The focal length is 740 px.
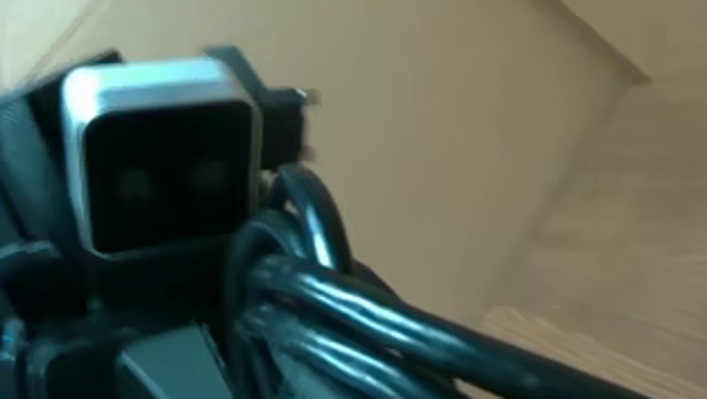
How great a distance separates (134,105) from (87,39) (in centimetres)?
84.2

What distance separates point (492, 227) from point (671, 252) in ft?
1.06

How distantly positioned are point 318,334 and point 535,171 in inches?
40.51

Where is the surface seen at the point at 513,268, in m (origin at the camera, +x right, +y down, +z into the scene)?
(0.228, 0.096, 1.052)

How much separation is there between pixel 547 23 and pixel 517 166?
0.712ft

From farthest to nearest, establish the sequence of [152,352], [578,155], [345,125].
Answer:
[578,155], [345,125], [152,352]

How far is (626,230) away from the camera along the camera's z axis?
0.86 metres

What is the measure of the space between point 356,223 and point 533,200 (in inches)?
10.43

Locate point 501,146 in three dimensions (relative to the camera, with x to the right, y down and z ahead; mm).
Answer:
(216, -78, 1060)

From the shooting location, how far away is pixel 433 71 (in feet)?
3.40

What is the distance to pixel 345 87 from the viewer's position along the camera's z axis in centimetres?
101.1

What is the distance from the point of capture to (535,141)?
1070mm

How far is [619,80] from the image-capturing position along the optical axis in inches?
42.90

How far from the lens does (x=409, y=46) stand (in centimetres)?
102.6

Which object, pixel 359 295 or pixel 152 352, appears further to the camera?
pixel 152 352

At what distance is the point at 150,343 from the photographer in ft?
0.59

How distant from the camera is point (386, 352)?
2.98 inches

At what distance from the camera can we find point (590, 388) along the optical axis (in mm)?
71

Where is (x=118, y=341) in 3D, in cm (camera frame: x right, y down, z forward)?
(-5.7, 3.4, 18.5)

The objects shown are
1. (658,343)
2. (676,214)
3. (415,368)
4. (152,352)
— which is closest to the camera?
(415,368)

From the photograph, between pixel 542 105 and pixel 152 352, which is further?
pixel 542 105

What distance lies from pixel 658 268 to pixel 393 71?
444mm

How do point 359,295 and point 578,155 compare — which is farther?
point 578,155
